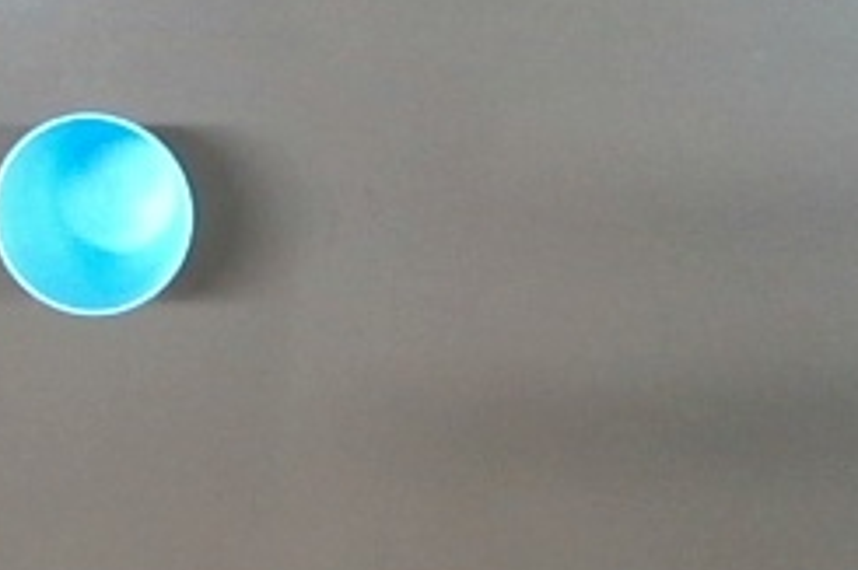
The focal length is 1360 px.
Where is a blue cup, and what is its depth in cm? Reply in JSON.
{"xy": [92, 208], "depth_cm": 58.8}
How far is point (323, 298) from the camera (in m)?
0.598
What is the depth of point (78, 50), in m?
0.582
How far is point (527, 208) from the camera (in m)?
0.587
